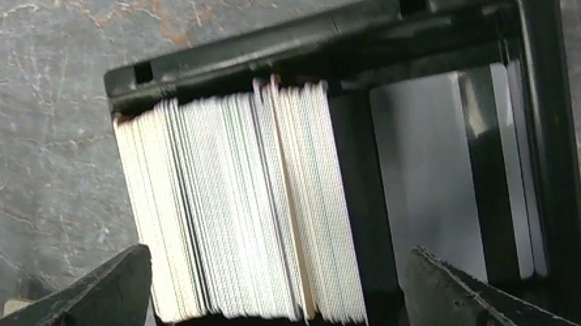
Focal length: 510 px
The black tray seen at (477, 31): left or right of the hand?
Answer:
Right.
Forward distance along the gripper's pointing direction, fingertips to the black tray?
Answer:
2.4in.
